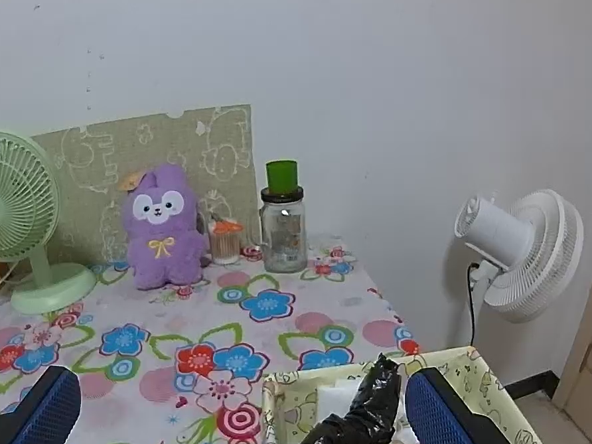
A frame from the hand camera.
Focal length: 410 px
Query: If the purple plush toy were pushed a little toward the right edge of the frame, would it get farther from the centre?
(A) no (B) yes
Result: A
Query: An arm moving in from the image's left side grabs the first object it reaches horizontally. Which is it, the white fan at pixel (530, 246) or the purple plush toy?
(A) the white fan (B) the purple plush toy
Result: B
